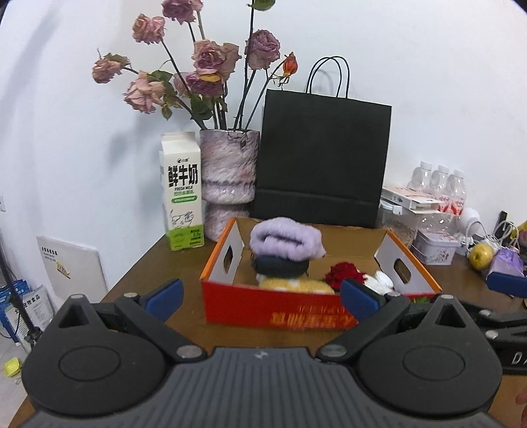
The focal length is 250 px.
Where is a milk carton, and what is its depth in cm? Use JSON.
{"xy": [181, 188], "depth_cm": 44.1}
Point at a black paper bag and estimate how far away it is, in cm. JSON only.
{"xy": [321, 161], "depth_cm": 45.2}
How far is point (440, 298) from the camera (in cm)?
7.9
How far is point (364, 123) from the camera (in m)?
0.412
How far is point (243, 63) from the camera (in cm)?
48.9
